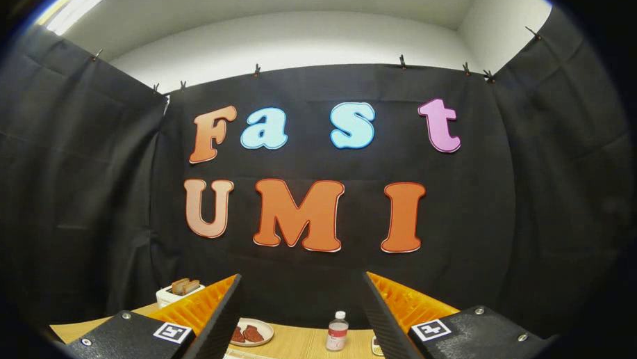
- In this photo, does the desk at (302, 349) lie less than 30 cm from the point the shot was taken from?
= Nope.
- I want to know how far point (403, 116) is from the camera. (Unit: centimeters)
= 86.7
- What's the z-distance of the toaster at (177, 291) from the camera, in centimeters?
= 56.0
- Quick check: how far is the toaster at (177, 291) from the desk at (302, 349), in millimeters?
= 463
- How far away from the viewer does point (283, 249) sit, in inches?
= 32.1
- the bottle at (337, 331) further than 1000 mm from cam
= Nope.
